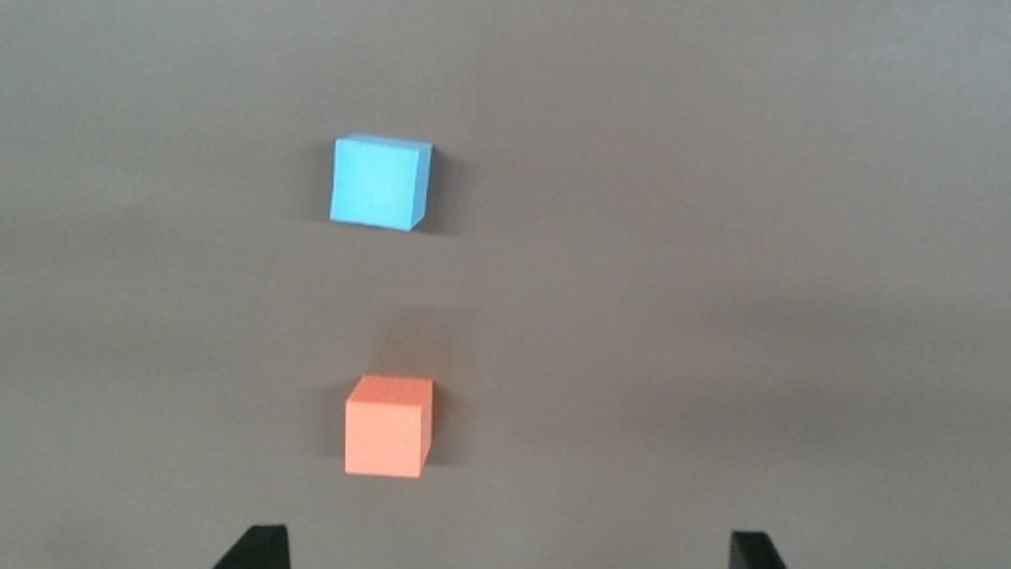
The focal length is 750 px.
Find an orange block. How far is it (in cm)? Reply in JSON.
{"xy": [388, 407], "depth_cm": 59.7}
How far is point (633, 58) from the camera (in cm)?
58.9
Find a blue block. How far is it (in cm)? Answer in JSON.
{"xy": [379, 170], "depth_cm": 54.4}
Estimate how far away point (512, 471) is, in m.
0.67
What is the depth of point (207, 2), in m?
0.57
